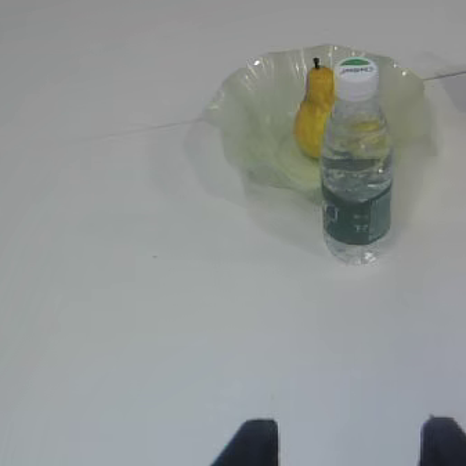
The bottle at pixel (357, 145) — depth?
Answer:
510 millimeters
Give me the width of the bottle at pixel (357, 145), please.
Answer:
55 millimeters
